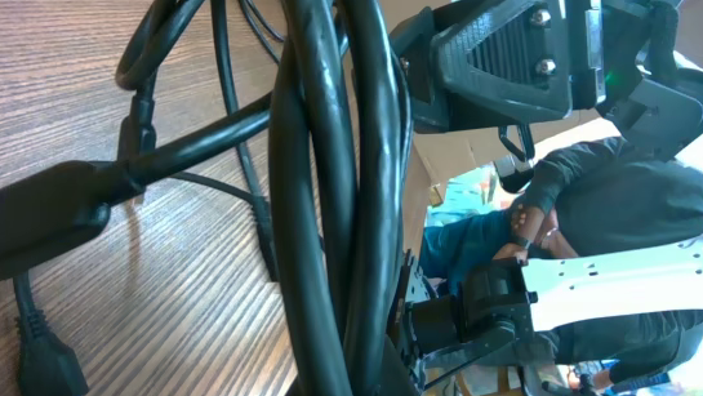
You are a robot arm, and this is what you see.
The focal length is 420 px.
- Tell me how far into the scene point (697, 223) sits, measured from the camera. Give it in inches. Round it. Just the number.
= 34
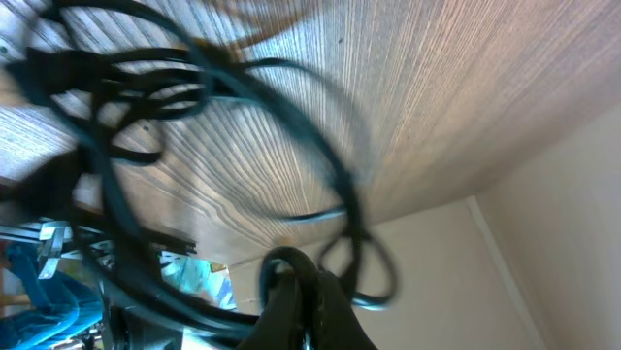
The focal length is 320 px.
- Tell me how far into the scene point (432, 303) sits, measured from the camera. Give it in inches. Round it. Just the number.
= 34
